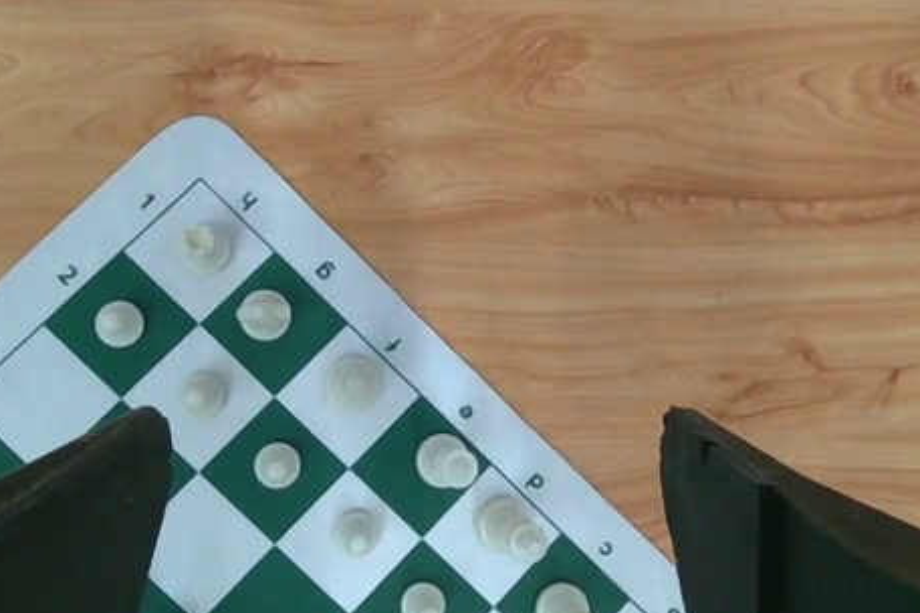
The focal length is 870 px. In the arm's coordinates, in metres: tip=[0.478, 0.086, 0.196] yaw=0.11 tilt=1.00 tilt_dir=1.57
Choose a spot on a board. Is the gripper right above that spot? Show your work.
Board: at (281, 603)
Going straight down, the gripper lands at: (358, 429)
Error right in the image ~ -0.026 m
Error up in the image ~ -0.061 m
Image right, in the arm's axes = (cos(yaw), sin(yaw)) = (cos(0.11), sin(0.11)) = (0.994, 0.110)
Image up, in the arm's axes = (-sin(yaw), cos(yaw)) = (-0.110, 0.994)
Move = error right * image right + error up * image up = -0.026 * (0.994, 0.110) + (-0.061) * (-0.110, 0.994) = (-0.019, -0.063) m
Goal = tip + move = (0.478, 0.086) + (-0.019, -0.063) = (0.459, 0.023) m
Distance to move = sqrt((-0.019)**2 + (-0.063)**2) = 0.066 m
Lined up (within 0.02 m)? 0.066 >= 0.02, so no
